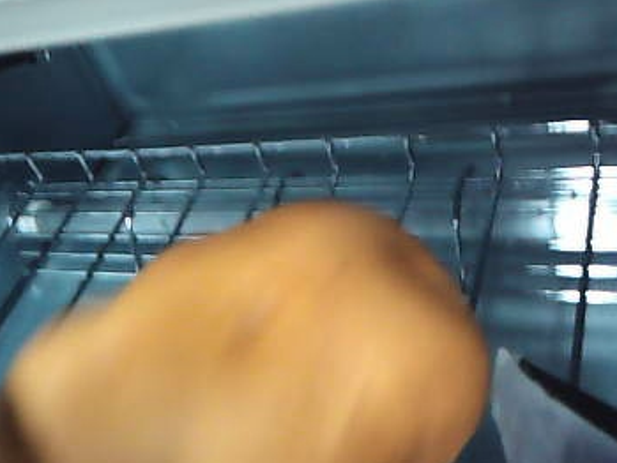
What's the straight-line gap from fingertip to the potato at (x=241, y=394)?
Answer: around 23mm
